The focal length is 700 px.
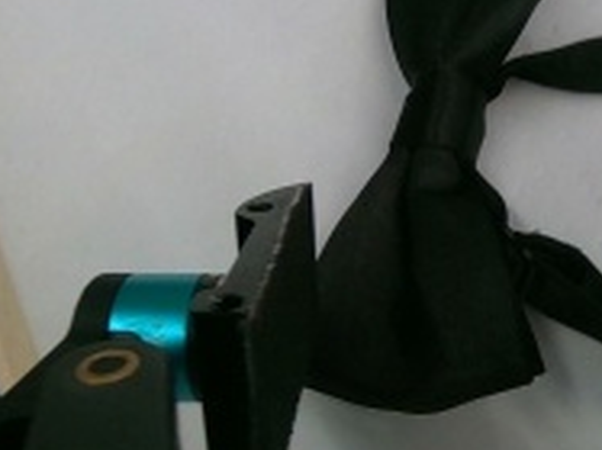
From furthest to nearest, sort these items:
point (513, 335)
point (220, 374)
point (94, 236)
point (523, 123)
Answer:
point (94, 236) > point (523, 123) > point (513, 335) > point (220, 374)

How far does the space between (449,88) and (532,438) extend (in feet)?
0.206

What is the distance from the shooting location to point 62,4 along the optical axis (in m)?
0.187

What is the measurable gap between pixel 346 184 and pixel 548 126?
4.3 cm

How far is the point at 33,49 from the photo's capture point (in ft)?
0.604

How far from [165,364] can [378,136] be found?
8.8 cm

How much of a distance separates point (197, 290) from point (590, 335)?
74 mm

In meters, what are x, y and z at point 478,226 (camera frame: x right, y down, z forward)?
(0.027, 0.000, 0.102)

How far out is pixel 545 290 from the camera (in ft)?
0.369

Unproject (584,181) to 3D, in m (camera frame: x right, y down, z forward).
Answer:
(0.056, -0.008, 0.131)

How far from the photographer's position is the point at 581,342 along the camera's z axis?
12.1cm

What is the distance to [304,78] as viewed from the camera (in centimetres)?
15.9

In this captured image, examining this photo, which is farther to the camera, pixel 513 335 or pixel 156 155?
pixel 156 155

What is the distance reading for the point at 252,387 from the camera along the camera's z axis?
73 mm

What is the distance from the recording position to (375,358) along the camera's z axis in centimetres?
11.9

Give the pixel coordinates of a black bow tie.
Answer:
(436, 226)

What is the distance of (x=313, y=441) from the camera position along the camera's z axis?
0.131 meters

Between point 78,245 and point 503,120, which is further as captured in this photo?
point 78,245
